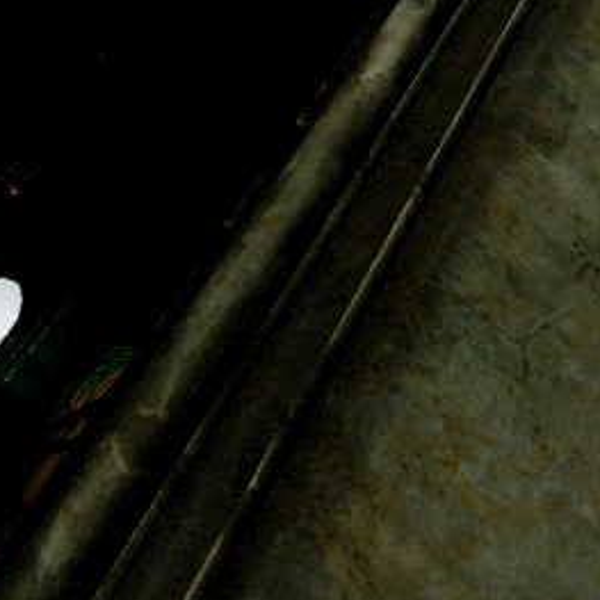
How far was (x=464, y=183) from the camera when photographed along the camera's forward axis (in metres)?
1.11

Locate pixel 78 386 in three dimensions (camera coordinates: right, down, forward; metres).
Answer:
(-4.01, 1.46, 13.49)

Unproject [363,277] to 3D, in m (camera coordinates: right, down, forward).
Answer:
(0.09, -0.04, 1.11)

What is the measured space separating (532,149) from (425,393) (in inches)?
17.2

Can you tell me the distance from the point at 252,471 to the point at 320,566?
0.52 feet

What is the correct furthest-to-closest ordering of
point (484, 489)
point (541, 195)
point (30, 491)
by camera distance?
point (30, 491), point (541, 195), point (484, 489)

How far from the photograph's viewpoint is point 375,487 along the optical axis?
948mm

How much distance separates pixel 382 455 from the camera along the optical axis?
96cm

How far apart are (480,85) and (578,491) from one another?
2.10 ft

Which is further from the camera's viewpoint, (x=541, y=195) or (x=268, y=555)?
(x=541, y=195)

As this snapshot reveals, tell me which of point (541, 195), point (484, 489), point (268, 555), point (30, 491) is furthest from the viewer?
point (30, 491)

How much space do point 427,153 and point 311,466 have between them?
56cm

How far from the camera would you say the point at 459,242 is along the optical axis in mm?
1058

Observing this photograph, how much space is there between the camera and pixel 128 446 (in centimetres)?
102

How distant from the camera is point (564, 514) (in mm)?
1039

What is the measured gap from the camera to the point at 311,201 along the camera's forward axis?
118 cm

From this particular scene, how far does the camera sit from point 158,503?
0.99m

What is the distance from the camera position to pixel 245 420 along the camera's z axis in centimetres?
105

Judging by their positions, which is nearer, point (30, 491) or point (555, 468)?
point (555, 468)

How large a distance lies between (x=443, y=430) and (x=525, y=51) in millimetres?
671

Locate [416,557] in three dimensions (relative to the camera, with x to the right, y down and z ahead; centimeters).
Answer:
(14, 30, 95)

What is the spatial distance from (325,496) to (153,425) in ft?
0.85
